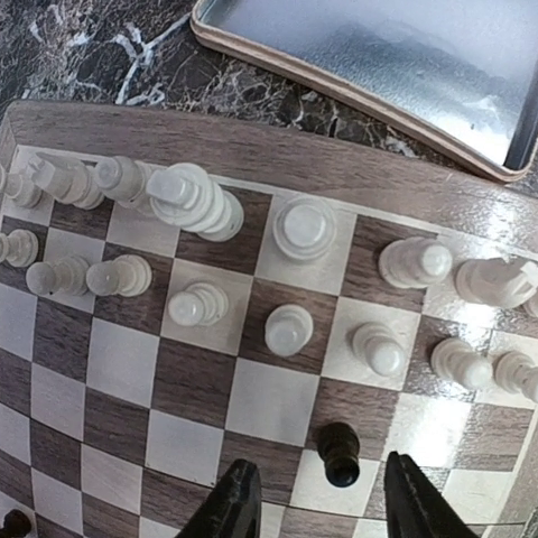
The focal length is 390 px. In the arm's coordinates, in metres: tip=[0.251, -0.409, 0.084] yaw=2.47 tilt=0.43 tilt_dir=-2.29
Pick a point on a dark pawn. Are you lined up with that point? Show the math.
Dark pawn: at (337, 443)
Where the gripper would land: (320, 418)
Offset right in the image ≈ 0.005 m
Offset up in the image ≈ -0.005 m
Image right, in the arm's axes = (cos(yaw), sin(yaw)) = (cos(2.47), sin(2.47)) = (-0.783, 0.622)
Image up, in the arm's axes = (-sin(yaw), cos(yaw)) = (-0.622, -0.783)
Move = offset right × image right + offset up × image up = 0.005 × (-0.783, 0.622) + (-0.005) × (-0.622, -0.783) = (-0.001, 0.007) m
New position = tip + move = (0.251, -0.409) + (-0.001, 0.007) = (0.250, -0.402) m
Distance to move = √((-0.001)² + 0.007²) = 0.007 m
Lined up (within 0.02 m)? 0.007 < 0.02, so yes
